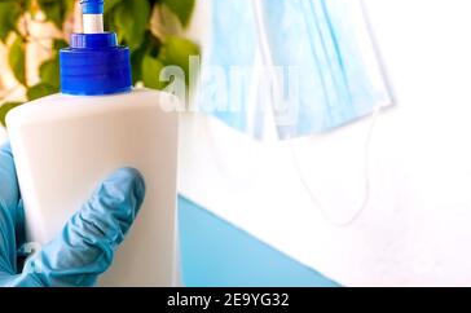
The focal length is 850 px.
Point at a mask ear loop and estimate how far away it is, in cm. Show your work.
Position in the image: (365, 180)
Endpoints: (321, 215), (379, 106)
Apparent size = √((379 - 321)² + (215 - 106)²) = 123 px
Physical size ≈ 8.7 cm
Distance = focal length × physical size / apparent size = 850 × 8.7 / 123 = 60.1 cm
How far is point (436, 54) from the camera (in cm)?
49.2
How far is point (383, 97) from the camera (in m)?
0.525
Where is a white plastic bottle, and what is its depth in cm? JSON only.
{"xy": [100, 142], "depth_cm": 41.1}
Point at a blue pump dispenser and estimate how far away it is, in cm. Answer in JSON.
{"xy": [93, 43], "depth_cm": 42.5}
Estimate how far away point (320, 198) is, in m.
0.593
